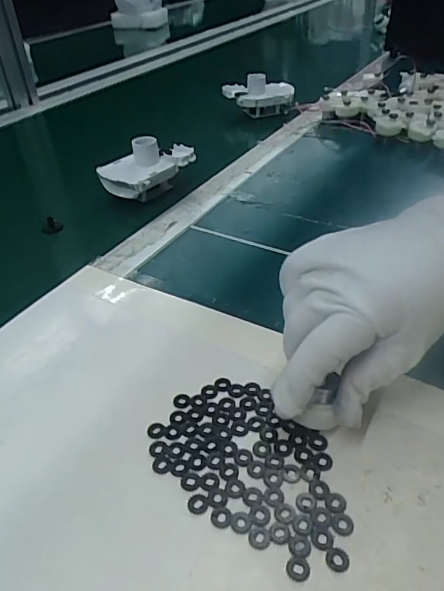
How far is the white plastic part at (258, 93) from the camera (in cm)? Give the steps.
Opposite edges: (223, 85), (288, 110)
True size ≈ 10.6 cm
Size in the image = √((288 - 223)² + (110 - 85)²) = 70 px
Focal length ≈ 470 px
Depth = focal length × true size / size in the image = 470 × 10.6 / 70 = 71.2 cm
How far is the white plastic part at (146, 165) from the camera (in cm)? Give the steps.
Opposite edges: (115, 196), (181, 144)
True size ≈ 9.3 cm
Size in the image = √((181 - 115)² + (196 - 144)²) = 84 px
Depth = focal length × true size / size in the image = 470 × 9.3 / 84 = 52.0 cm
